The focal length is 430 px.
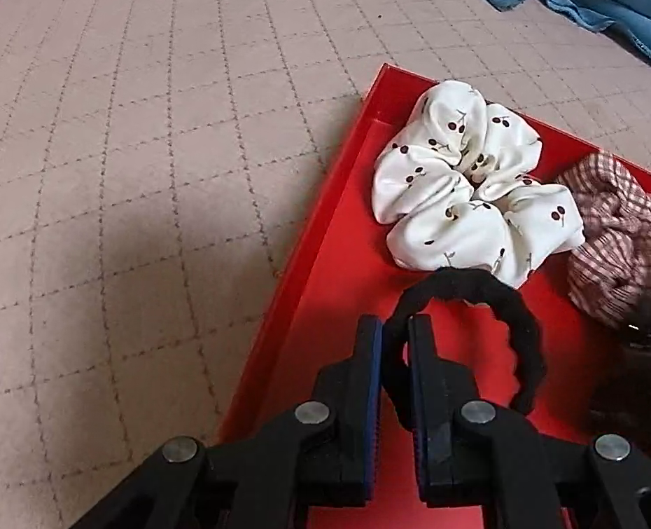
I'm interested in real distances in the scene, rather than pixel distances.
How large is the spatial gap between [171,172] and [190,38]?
11.6cm

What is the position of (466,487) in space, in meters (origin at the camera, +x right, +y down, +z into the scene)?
(0.023, 0.040, 0.066)

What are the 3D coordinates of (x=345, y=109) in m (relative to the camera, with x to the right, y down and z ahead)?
(0.009, -0.080, 0.214)

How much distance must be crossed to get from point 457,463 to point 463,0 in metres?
0.36

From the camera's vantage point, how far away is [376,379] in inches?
3.67

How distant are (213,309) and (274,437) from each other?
0.268 ft

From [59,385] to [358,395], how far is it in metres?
0.11

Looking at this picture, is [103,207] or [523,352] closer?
[523,352]

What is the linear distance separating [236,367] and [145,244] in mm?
63

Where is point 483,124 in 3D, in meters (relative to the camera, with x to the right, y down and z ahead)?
(0.064, -0.057, 0.162)

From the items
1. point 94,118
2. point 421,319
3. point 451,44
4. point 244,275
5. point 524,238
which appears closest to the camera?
point 421,319

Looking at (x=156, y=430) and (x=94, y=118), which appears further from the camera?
(x=94, y=118)

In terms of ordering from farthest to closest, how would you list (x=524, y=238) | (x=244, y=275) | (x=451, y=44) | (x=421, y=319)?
(x=451, y=44)
(x=244, y=275)
(x=524, y=238)
(x=421, y=319)

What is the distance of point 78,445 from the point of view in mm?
120

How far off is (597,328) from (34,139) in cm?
29.1

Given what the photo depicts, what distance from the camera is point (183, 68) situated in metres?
0.22

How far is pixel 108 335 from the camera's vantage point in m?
0.14

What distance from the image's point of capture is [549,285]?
0.17 meters

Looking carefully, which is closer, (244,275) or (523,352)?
(523,352)

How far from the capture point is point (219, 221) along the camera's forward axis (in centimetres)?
17.1

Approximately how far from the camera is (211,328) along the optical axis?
0.15 meters

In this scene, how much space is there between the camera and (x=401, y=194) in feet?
0.52

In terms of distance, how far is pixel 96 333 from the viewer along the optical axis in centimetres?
14.1
